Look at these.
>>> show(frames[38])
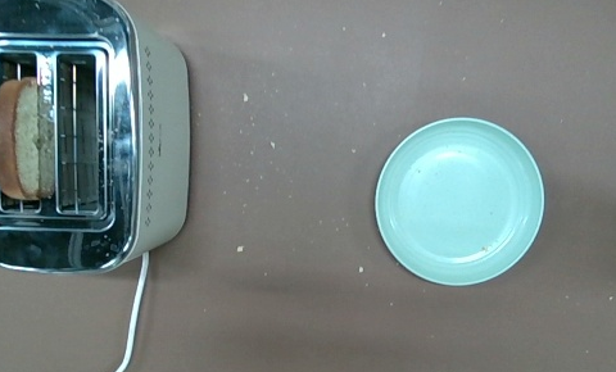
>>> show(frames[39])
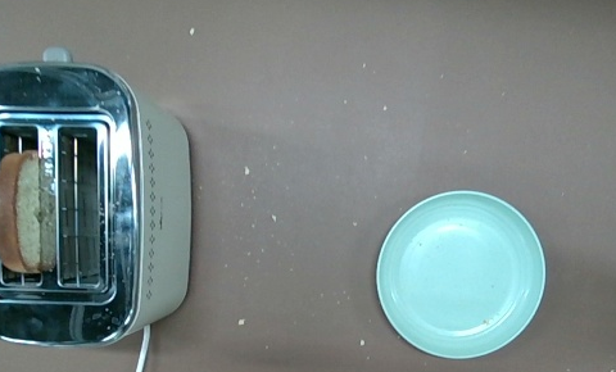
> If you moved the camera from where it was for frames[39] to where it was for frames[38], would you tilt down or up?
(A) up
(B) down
(B)
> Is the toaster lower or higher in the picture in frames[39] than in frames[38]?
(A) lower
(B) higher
(A)
